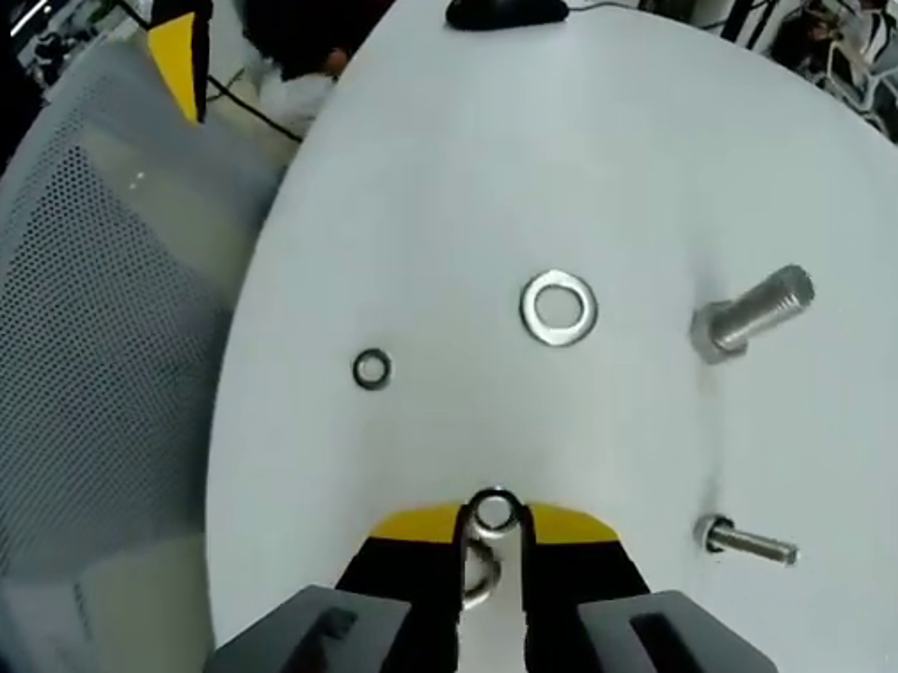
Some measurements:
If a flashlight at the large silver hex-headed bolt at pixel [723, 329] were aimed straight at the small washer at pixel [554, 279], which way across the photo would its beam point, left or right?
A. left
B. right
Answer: A. left
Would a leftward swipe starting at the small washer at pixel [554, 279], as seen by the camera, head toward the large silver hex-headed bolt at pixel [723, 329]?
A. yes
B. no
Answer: B. no
